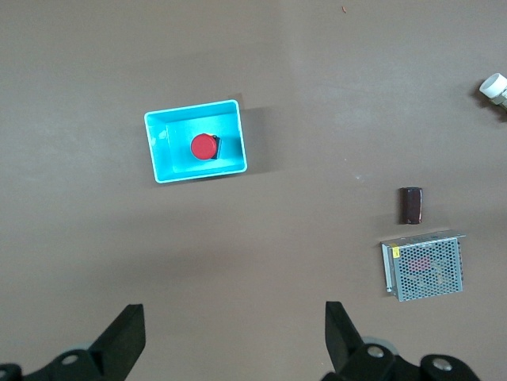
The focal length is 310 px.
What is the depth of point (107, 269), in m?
0.571
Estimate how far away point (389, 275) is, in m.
0.544
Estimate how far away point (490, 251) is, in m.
0.546
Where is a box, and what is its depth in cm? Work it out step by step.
Position in the image: (199, 174)
Opposite edges: (149, 148), (241, 135)
Size in pixels = sqrt((241 - 149)**2 + (148 - 135)**2) = 93 px
True size ~ 15.4 cm
Distance from the camera = focal length * true size / size in pixels = 310 * 15.4 / 93 = 51.3 cm
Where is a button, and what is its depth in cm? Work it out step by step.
Position in the image: (203, 146)
Opposite edges: (190, 146), (218, 146)
Size in pixels = 218 - 190 = 28 px
True size ~ 4.1 cm
Distance from the camera = focal length * true size / size in pixels = 310 * 4.1 / 28 = 45.4 cm
